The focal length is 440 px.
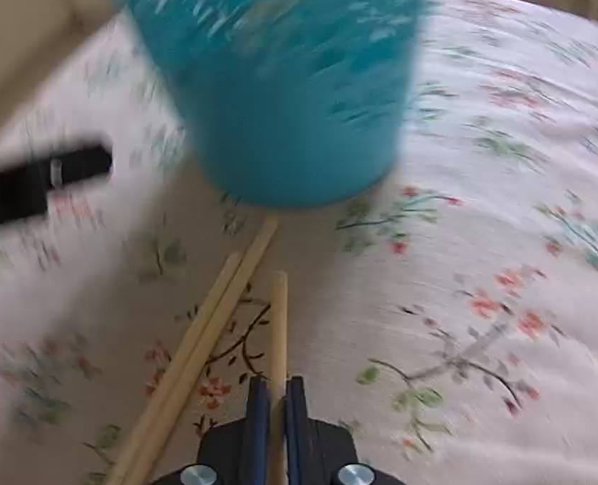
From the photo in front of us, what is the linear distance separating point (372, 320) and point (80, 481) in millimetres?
118

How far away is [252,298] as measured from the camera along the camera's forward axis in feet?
0.523

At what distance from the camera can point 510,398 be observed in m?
0.127

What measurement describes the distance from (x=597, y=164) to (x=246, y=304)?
185mm

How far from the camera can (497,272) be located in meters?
0.156

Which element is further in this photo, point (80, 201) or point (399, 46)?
point (80, 201)

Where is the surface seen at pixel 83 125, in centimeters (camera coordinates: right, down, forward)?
(-12.9, -7.4, 23.7)

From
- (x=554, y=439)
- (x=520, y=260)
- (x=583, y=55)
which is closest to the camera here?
(x=554, y=439)

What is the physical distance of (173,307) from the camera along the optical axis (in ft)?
0.526

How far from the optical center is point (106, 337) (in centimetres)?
15.4

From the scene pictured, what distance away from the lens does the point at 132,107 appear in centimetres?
24.0

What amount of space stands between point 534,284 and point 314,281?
3.38 inches

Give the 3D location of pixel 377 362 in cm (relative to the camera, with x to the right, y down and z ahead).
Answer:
(2.6, 4.0, 14.1)

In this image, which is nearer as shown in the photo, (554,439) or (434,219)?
(554,439)

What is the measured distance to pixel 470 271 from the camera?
157 mm

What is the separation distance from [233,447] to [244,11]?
0.105m

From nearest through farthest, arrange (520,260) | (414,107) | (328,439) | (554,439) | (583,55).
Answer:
(328,439), (554,439), (520,260), (414,107), (583,55)

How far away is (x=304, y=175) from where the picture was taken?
0.163 meters

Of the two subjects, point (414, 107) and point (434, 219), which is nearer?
point (434, 219)

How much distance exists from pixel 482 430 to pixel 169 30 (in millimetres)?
154

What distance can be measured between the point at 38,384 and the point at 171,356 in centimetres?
5.8

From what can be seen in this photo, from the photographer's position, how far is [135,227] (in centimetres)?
18.7

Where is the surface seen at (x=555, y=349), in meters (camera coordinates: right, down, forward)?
(0.093, 0.036, 0.135)
